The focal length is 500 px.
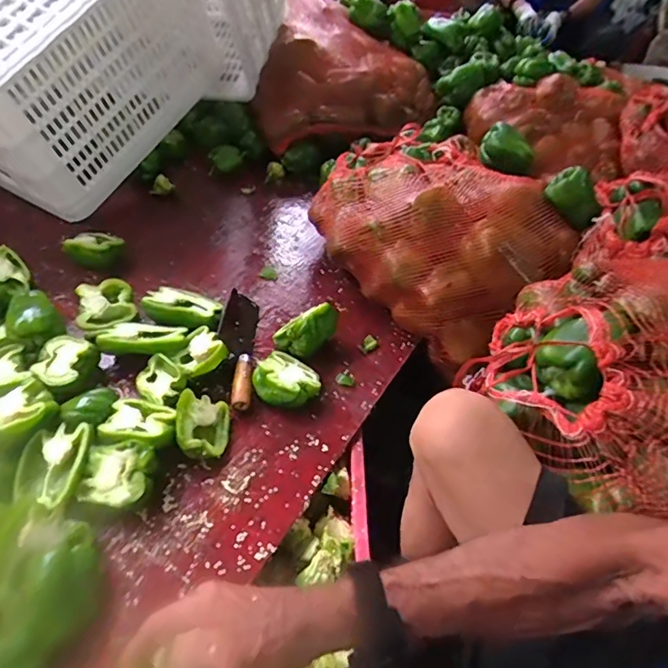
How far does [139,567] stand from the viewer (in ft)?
1.837

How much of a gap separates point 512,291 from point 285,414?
1.266ft

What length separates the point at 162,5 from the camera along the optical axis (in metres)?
0.901

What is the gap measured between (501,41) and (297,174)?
27.63 inches

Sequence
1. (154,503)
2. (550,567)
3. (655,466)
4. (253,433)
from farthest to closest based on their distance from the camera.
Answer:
(253,433) → (154,503) → (655,466) → (550,567)

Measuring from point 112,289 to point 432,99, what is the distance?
33.78 inches

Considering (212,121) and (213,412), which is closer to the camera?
(213,412)

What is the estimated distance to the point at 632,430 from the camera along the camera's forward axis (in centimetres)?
48.2

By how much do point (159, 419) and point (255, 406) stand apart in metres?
0.133

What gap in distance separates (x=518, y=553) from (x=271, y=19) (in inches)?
44.53

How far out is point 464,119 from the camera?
1.237 metres

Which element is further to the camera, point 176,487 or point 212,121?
point 212,121

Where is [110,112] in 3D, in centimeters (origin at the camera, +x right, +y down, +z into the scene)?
(-41.5, -41.2, 92.4)

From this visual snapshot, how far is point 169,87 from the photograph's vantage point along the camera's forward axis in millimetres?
1010

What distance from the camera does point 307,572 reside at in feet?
1.910

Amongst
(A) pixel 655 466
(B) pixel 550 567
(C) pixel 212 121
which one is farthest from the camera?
(C) pixel 212 121

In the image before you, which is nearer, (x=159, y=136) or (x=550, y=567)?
(x=550, y=567)

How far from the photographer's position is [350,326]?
83.7 centimetres

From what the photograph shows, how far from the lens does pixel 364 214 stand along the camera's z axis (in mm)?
791

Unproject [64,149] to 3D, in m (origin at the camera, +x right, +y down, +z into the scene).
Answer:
(-0.474, -0.324, 0.876)

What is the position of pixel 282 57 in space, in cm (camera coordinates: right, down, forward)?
(-11.5, -61.6, 111.0)

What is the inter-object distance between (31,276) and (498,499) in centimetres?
77.8

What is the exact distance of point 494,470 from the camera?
17.78 inches
